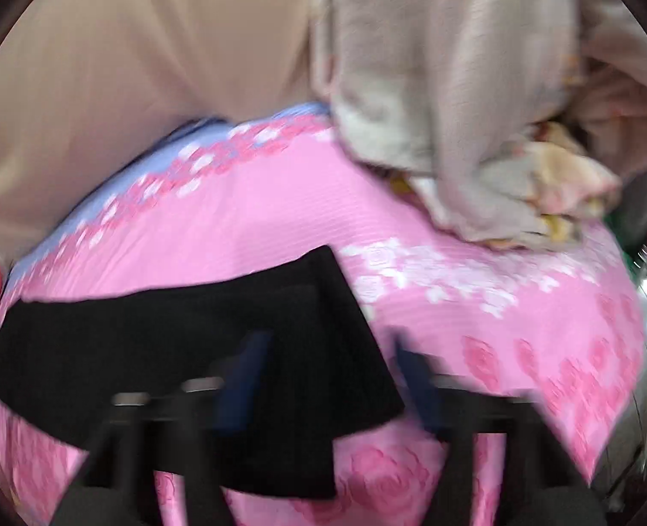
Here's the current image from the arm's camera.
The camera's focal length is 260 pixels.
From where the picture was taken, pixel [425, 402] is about 6.7 cm away.
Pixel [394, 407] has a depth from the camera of 10.4 cm.
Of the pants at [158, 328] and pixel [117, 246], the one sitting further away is pixel [117, 246].
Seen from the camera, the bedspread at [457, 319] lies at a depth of 14.1 cm.
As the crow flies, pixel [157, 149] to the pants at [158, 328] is 40.8 cm.
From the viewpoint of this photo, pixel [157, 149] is 39.4 cm away.
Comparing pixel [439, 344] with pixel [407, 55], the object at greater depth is pixel [407, 55].
